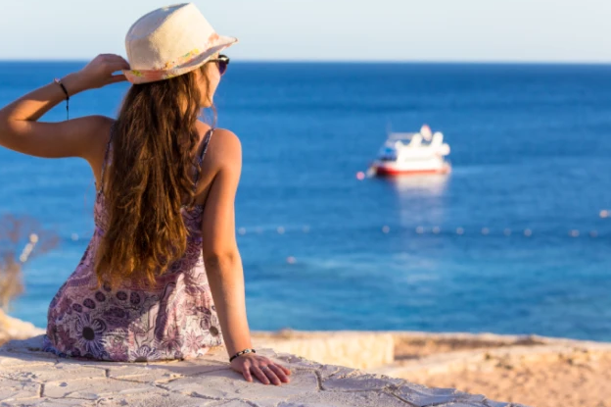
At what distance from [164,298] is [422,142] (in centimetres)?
6091

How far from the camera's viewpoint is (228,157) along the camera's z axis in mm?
2910

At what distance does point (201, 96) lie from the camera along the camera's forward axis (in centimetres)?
289

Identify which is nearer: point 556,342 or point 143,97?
point 143,97

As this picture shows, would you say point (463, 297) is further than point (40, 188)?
No

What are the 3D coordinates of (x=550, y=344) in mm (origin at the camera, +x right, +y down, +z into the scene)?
(2579, 1483, 9325)

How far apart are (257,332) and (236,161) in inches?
292

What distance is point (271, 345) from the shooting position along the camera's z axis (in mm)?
7696

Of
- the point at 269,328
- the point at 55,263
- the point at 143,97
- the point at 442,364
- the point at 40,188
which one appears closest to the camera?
the point at 143,97

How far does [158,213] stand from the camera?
2.83 metres

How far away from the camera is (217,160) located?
290 centimetres

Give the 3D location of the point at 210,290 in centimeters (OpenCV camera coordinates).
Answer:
(-34, 31, 313)

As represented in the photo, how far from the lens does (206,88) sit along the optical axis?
2.91 m

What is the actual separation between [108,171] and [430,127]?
7046 cm

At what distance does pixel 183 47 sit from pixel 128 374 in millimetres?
1090

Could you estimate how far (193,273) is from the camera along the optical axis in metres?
3.10

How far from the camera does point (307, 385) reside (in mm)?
2905

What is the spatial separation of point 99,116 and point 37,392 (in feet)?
3.01

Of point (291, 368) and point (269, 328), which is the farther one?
point (269, 328)

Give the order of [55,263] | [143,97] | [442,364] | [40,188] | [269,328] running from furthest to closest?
[40,188] > [55,263] > [269,328] > [442,364] > [143,97]

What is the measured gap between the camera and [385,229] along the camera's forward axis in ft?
98.7

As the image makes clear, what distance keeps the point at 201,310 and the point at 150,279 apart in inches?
11.0

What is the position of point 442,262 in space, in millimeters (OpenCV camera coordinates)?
(3752, 1614, 24350)
